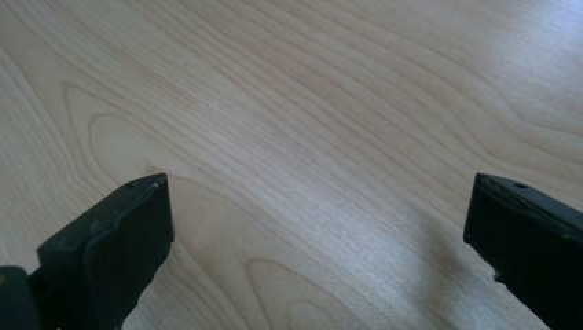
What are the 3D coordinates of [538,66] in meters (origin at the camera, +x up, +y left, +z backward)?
(0.047, -0.118, -0.142)

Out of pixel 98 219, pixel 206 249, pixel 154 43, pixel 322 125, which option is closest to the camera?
pixel 98 219

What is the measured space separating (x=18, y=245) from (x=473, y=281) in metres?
0.16

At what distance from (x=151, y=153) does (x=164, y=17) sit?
0.09 meters

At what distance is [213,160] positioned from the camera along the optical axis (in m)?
0.12

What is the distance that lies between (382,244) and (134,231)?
3.14 inches

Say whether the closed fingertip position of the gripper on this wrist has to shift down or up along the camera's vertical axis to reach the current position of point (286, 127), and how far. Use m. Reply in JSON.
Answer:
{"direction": "up", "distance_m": 0.023}

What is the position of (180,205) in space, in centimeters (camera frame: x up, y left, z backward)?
(-1.6, 4.3, -11.6)

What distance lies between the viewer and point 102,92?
0.14m

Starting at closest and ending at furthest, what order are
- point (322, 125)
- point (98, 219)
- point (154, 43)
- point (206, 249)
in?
point (98, 219), point (206, 249), point (322, 125), point (154, 43)

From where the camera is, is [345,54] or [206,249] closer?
[206,249]

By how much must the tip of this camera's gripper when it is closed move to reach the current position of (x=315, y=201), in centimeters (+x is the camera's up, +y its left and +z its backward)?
(-0.8, -0.1, -0.2)

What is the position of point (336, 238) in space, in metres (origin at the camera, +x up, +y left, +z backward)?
(-0.027, -0.016, -0.108)

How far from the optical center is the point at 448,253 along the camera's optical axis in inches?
4.10

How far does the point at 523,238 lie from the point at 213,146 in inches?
4.25

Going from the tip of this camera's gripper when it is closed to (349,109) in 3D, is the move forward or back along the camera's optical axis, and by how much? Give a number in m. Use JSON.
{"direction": "forward", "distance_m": 0.022}

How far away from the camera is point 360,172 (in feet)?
0.39

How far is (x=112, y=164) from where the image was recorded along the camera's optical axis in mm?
126

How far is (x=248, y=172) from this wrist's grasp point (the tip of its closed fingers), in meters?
0.03

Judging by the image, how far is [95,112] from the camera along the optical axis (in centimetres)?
13.9

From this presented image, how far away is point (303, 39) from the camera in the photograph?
6.17 inches

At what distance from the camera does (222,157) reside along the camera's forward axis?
0.411ft

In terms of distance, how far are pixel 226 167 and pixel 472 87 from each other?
11.8 centimetres

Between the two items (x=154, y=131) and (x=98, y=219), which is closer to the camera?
(x=98, y=219)

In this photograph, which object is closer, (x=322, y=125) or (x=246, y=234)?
(x=246, y=234)

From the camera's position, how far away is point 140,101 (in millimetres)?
141
